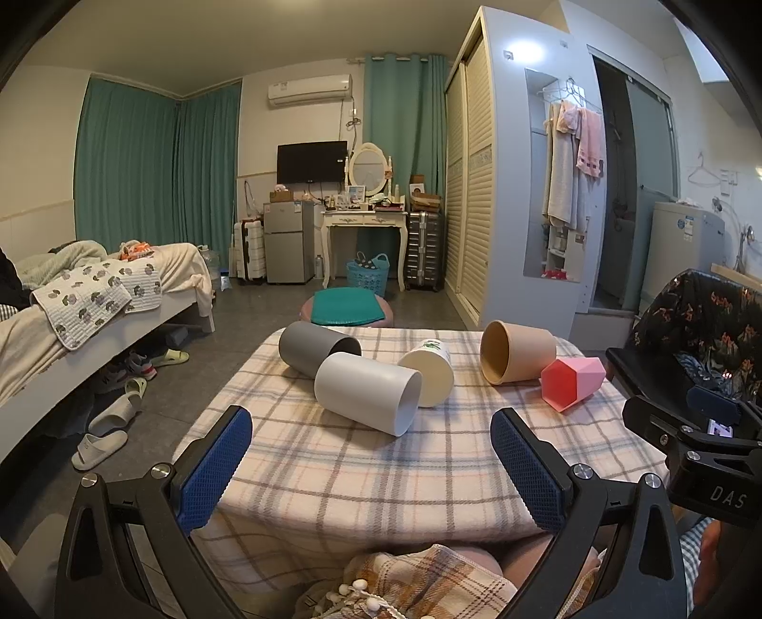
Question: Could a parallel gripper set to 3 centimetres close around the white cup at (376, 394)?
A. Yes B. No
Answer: B.

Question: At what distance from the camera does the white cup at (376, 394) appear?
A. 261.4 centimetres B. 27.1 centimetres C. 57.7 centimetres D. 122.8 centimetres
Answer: B.

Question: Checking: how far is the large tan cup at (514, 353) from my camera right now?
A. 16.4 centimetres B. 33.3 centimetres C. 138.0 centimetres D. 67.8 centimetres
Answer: B.

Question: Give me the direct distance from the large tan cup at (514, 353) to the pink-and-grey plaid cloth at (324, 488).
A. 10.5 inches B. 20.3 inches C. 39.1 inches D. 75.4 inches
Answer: A.

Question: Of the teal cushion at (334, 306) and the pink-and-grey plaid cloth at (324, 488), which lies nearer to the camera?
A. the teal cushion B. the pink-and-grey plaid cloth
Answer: B.

